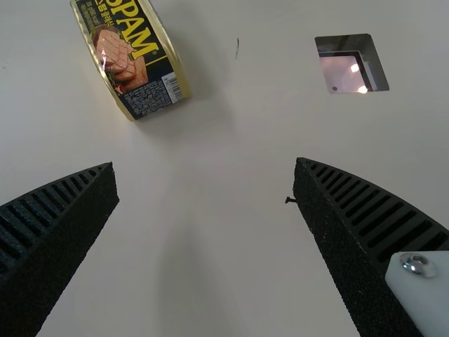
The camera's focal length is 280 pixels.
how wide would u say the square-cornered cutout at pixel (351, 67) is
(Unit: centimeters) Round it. 5 cm
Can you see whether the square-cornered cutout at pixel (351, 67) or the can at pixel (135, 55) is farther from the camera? the square-cornered cutout
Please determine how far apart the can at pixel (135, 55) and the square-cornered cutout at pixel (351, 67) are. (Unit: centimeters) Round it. 17 cm
